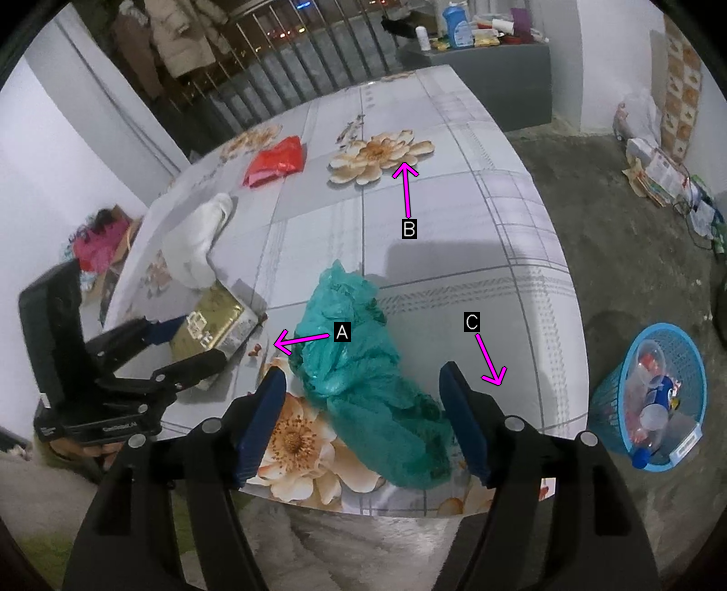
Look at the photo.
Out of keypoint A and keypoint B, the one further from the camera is keypoint B.
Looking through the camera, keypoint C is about 12.8 cm away.
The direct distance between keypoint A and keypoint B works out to 19.4 cm.
